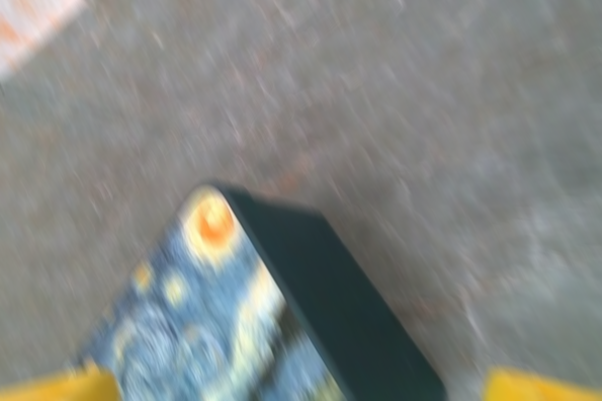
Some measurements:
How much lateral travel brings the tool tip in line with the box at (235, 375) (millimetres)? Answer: 25mm left.
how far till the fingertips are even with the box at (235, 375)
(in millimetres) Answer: 44mm.
